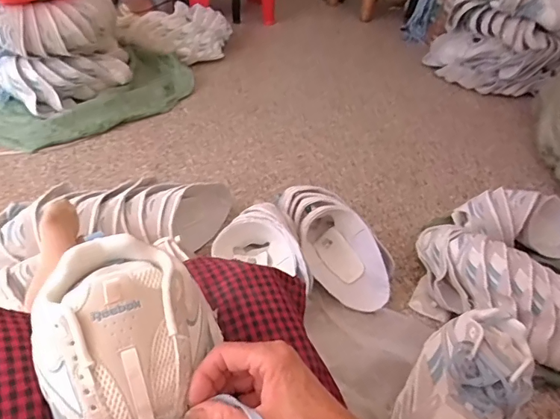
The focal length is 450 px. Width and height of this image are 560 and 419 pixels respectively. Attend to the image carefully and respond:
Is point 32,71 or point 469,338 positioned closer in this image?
point 469,338

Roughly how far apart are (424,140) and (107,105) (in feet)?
3.225

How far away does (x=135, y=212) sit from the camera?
90.7 cm

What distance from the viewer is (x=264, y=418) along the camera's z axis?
0.320 m

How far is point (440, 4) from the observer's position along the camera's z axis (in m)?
1.924

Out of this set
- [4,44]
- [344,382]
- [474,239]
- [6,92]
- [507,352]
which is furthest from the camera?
[6,92]

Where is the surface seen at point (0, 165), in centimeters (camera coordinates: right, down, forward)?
(-70.6, -11.0, 114.6)

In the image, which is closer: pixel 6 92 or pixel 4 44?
pixel 4 44

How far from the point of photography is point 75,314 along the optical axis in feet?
1.052

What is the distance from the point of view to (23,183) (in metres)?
1.118

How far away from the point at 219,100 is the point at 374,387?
1064 mm

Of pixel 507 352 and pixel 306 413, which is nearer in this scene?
pixel 306 413

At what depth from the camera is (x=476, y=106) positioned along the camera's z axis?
1629 millimetres

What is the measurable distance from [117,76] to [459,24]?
4.157 ft

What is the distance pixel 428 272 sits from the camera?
3.234 feet

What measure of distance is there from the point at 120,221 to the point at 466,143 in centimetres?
107.5

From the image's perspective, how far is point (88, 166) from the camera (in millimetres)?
1198

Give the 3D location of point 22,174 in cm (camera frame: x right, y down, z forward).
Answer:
(-64.8, -8.9, 114.0)

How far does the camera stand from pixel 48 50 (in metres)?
1.233

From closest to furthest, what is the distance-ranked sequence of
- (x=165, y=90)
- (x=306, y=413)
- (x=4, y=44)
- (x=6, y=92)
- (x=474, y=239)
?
(x=306, y=413) → (x=474, y=239) → (x=4, y=44) → (x=6, y=92) → (x=165, y=90)

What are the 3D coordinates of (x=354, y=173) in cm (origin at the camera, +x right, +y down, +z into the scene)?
(21.3, -10.4, 130.4)

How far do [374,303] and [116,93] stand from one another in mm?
993

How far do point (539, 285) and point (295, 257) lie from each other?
0.458 metres
